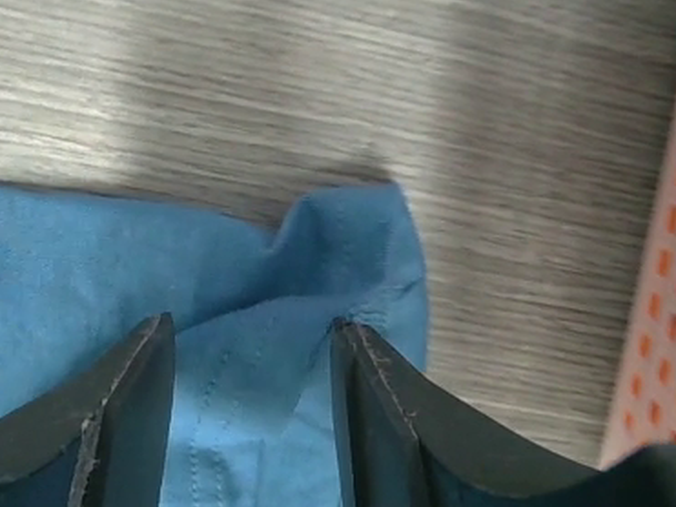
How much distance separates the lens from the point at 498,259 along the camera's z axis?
19.0 cm

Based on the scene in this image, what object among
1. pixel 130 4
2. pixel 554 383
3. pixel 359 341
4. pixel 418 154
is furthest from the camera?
pixel 554 383

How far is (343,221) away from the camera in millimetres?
168

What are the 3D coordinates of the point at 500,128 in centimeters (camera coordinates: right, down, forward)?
(3.9, -3.1, 17.9)

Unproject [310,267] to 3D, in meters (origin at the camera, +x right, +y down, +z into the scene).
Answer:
(-0.007, 0.003, 0.169)

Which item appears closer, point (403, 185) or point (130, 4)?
point (130, 4)

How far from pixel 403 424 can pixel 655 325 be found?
10.3 cm

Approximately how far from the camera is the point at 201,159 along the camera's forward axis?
0.168 metres

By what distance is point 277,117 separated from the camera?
169 mm

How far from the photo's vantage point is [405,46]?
169 millimetres

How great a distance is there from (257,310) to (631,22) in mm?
113

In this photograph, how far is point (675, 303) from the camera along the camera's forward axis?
0.534ft

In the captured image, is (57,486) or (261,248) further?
(261,248)

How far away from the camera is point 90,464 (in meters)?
0.078

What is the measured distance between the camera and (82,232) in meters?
0.161

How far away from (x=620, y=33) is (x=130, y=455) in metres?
0.149

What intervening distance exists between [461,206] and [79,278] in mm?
95

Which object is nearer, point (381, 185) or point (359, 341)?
point (359, 341)

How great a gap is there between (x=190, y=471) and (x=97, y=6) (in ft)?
0.377

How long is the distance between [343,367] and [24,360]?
3.11 inches

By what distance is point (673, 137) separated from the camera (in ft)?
0.569

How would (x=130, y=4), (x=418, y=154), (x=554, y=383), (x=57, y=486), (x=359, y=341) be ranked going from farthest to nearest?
(x=554, y=383)
(x=418, y=154)
(x=130, y=4)
(x=359, y=341)
(x=57, y=486)

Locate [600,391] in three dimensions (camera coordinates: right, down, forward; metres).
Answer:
(0.073, 0.038, 0.206)
